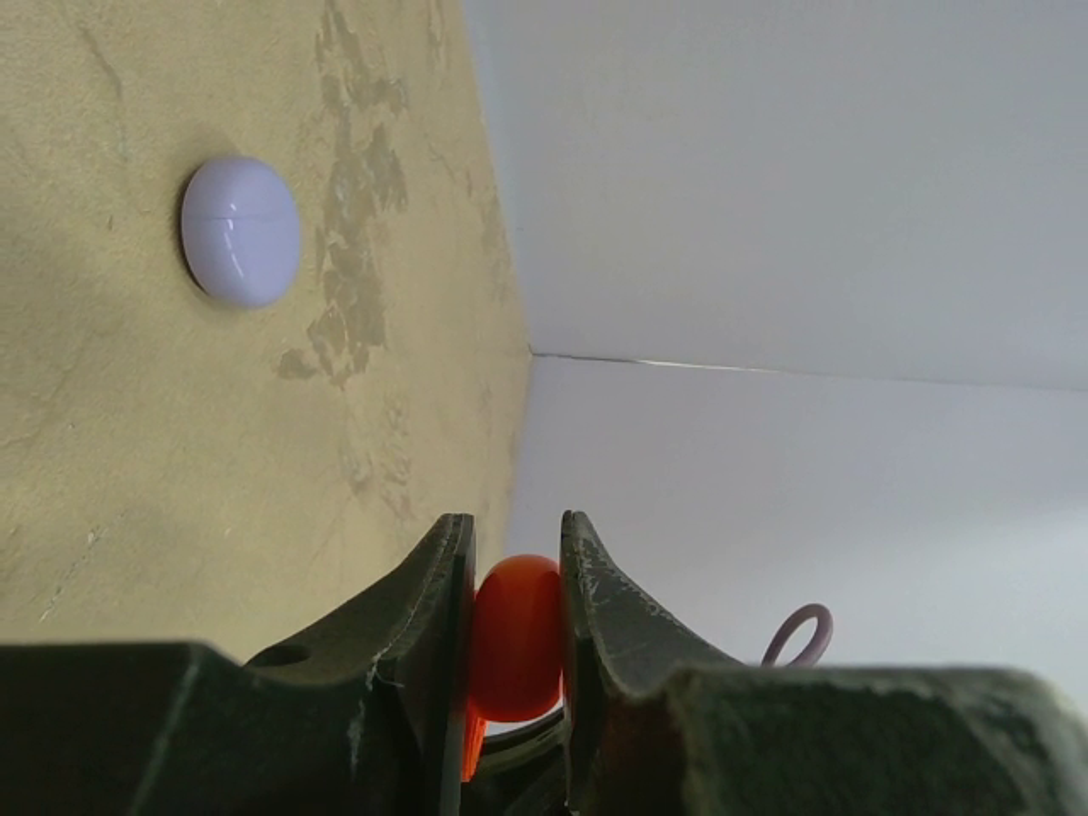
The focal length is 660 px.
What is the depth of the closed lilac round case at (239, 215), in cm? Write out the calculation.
Physical span ≈ 4.7 cm
Opposite edges: (239, 157), (239, 306)
Span in pixels = 306 - 157 = 149 px
Depth = focal length * physical span / span in pixels = 660 * 4.7 / 149 = 20.8 cm
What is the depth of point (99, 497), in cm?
18.2
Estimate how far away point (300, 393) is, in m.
0.290
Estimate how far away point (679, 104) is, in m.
0.564
